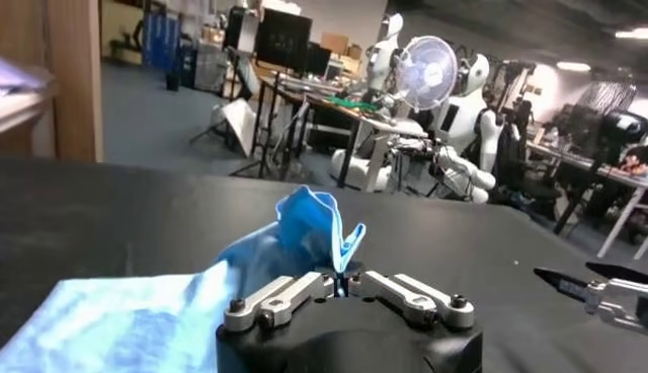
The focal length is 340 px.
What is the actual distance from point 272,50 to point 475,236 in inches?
71.49

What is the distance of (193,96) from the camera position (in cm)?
496.9

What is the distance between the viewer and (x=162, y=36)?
6.243 meters

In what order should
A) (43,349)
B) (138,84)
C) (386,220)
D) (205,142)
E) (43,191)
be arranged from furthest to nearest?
(138,84) > (205,142) > (386,220) > (43,191) > (43,349)

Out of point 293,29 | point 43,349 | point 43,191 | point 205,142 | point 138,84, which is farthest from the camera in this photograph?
point 138,84

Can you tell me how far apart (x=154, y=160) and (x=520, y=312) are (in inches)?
102.82

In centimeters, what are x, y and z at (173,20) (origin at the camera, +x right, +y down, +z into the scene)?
(-281.4, -319.3, 620.1)

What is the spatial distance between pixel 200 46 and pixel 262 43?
3850mm

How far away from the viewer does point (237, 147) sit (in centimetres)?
321.4

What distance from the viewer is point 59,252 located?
33.2 centimetres

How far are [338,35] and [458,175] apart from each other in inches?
201.99

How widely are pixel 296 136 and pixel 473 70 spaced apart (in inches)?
86.47

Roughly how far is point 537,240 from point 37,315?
2.629ft

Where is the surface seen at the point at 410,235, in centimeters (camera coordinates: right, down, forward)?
(14.8, 7.5, 57.2)

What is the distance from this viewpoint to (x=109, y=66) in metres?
5.673

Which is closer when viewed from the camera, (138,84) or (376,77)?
(376,77)

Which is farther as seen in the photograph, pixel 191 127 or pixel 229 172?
pixel 191 127

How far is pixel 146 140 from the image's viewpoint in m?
2.873

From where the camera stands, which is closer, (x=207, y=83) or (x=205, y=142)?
(x=205, y=142)

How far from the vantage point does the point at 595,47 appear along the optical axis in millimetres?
4885

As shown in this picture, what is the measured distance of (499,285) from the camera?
490 mm

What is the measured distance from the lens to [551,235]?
2.458 feet

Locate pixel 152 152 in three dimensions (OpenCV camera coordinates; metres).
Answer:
(-1.365, -0.311, 2.644)
